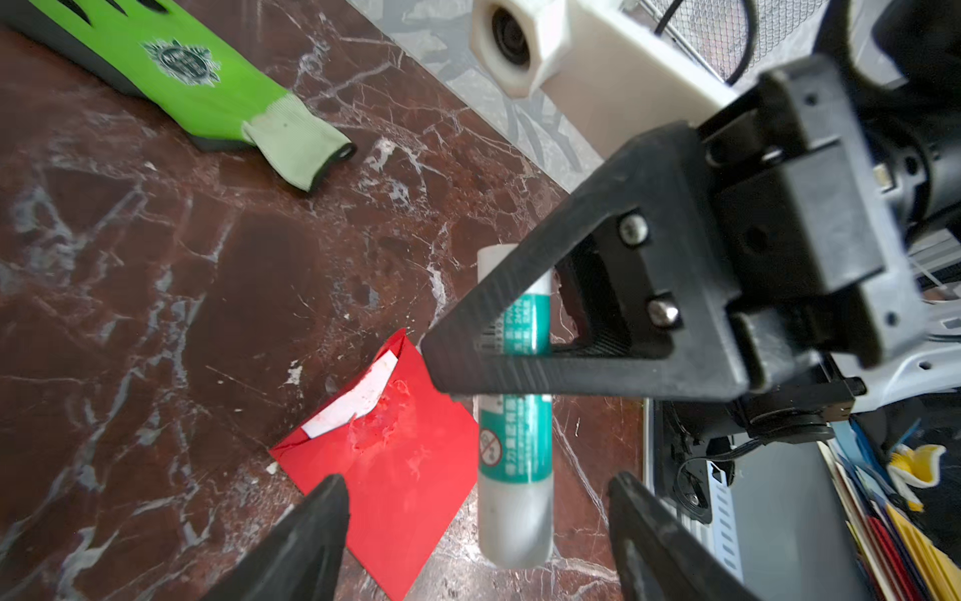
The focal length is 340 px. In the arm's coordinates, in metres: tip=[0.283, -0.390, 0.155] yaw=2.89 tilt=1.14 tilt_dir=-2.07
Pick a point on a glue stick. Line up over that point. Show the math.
Glue stick: at (515, 447)
Where the gripper would land: (475, 490)
Error right in the picture ≈ 0.007 m
Error up in the picture ≈ 0.009 m
Picture right, in the arm's axes = (cos(yaw), sin(yaw)) = (cos(2.89), sin(2.89)) = (-0.969, 0.249)
Picture up, in the arm's axes = (-sin(yaw), cos(yaw)) = (-0.249, -0.969)
Move = error right · picture right + error up · picture up = 0.007 · (-0.969, 0.249) + 0.009 · (-0.249, -0.969) = (-0.009, -0.007) m
Goal = tip + move = (0.283, -0.390) + (-0.009, -0.007) = (0.274, -0.397) m
Length of the move = √((-0.009)² + (-0.007)²) = 0.011 m
Lined up before the move (within 0.02 m)? 0.011 < 0.02, so yes
